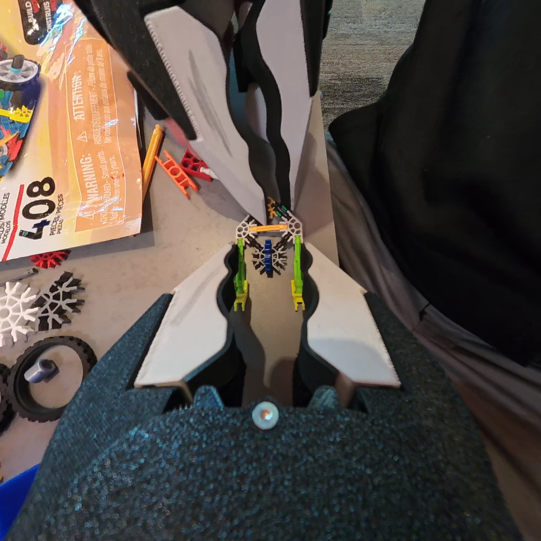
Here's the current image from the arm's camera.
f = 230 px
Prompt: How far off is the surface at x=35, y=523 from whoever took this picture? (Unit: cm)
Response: About 4.0 cm.

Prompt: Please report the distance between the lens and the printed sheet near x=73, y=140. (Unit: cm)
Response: About 15.5 cm.

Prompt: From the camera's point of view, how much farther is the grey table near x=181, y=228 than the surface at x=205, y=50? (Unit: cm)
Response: About 6.4 cm.

